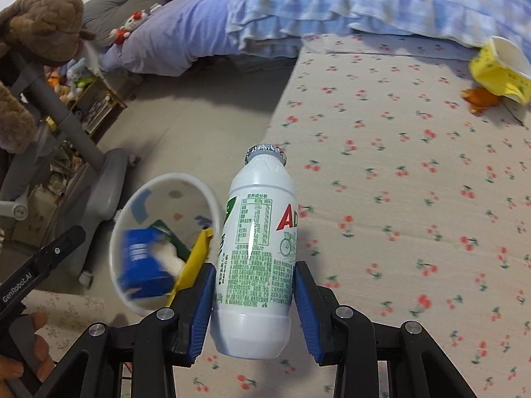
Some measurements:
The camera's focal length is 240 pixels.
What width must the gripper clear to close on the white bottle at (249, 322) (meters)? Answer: 0.037 meters
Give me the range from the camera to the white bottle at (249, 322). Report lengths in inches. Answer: 3.6 inches
